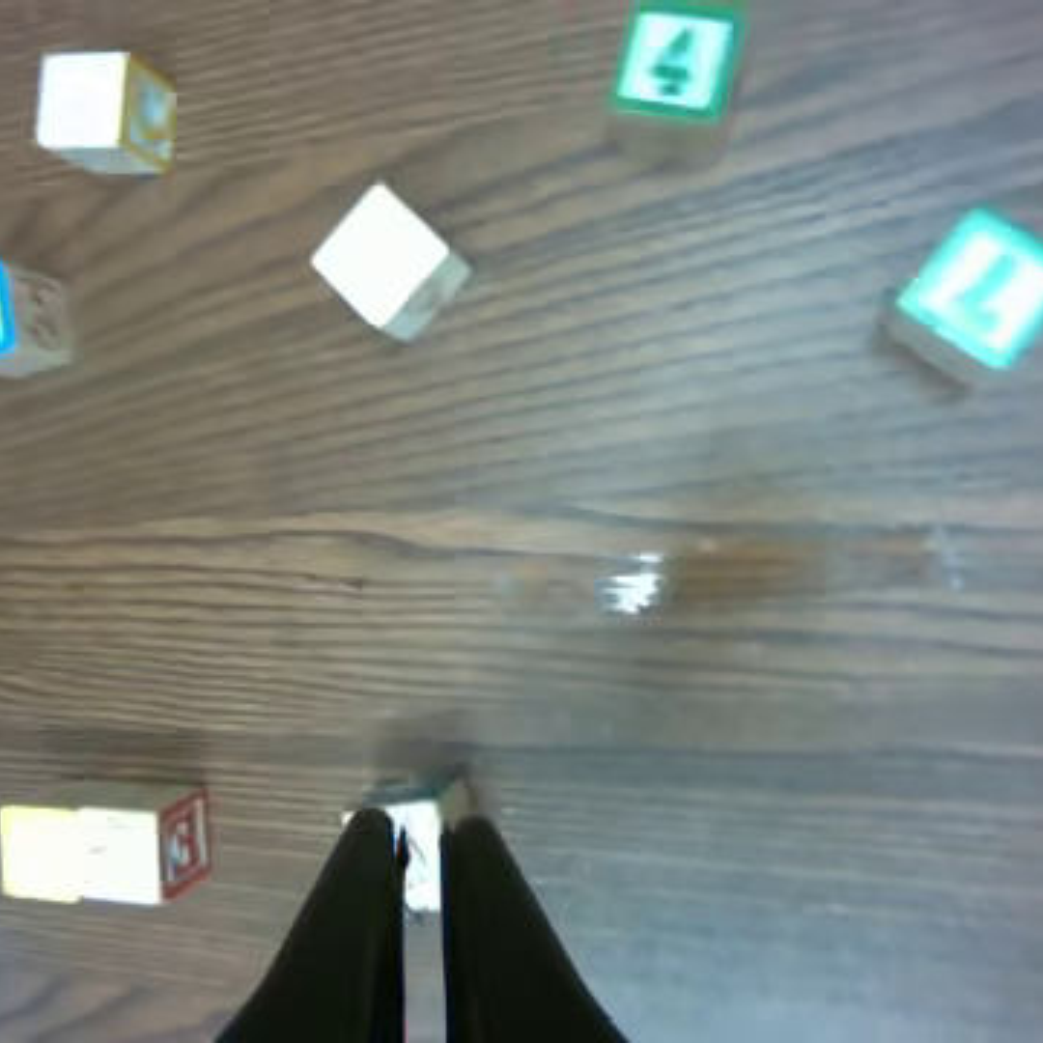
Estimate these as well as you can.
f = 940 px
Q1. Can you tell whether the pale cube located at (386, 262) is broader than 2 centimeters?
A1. Yes.

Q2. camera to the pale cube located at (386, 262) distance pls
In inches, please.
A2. 11 inches.

